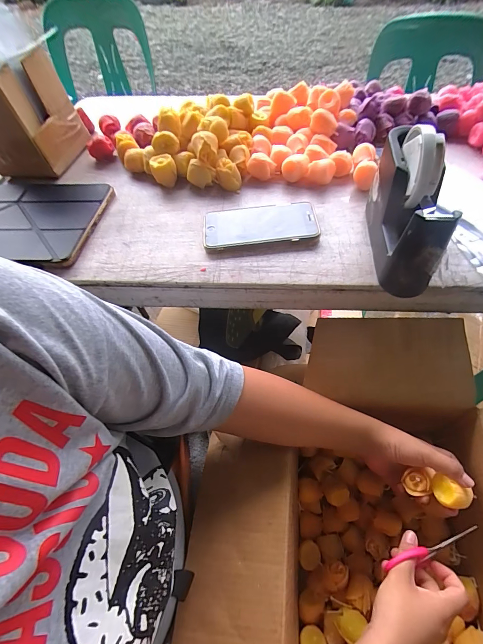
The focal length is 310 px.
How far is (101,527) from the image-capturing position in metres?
0.229

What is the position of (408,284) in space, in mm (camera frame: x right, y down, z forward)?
(194, -42, 342)

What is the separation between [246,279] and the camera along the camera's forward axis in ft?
1.334

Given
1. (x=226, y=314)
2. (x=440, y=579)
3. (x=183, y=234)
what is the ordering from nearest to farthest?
(x=440, y=579)
(x=183, y=234)
(x=226, y=314)

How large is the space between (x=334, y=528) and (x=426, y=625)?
0.685 ft

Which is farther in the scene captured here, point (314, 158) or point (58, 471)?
point (314, 158)

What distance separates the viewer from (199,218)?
479 millimetres

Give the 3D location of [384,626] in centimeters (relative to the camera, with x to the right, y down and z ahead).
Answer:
(13.5, 28.7, 25.6)

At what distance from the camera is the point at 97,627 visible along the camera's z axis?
0.207m

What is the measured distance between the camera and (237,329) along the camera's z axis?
2.234 ft

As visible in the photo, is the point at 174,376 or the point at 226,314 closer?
the point at 174,376

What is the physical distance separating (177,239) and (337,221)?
0.750ft

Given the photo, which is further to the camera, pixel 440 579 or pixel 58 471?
pixel 440 579

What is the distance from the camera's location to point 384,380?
37.6 centimetres

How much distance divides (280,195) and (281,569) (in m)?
0.496

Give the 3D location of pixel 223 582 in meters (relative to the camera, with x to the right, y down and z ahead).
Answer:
(-0.018, 0.283, 0.319)

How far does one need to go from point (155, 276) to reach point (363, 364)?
0.952ft

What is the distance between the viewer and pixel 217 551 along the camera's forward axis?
33.9 cm

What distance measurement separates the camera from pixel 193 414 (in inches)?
12.28

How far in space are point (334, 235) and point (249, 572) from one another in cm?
42.4

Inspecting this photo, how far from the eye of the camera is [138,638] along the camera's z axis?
8.69 inches

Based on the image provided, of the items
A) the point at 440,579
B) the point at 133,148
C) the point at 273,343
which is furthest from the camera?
the point at 273,343

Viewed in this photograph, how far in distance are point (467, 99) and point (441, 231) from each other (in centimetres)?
53.4
